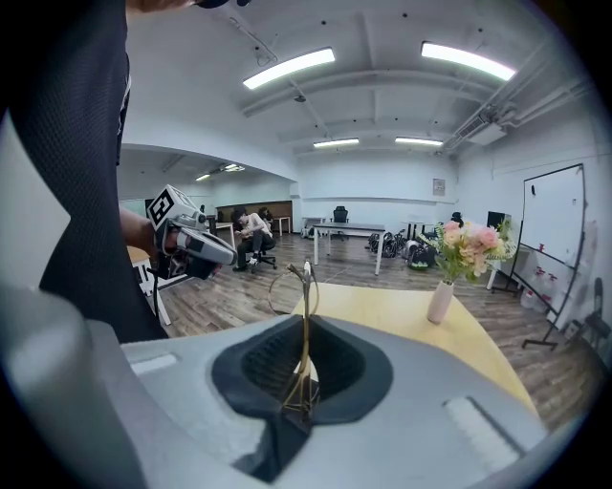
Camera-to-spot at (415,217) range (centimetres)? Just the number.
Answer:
414
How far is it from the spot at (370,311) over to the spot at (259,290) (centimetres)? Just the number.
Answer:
176
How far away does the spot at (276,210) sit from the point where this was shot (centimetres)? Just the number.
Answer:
573
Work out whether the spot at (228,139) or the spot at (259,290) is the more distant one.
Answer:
spot at (228,139)
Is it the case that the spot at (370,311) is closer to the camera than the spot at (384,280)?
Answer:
Yes
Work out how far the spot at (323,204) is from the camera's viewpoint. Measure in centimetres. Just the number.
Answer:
527
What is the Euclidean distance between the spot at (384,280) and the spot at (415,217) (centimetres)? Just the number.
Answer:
346
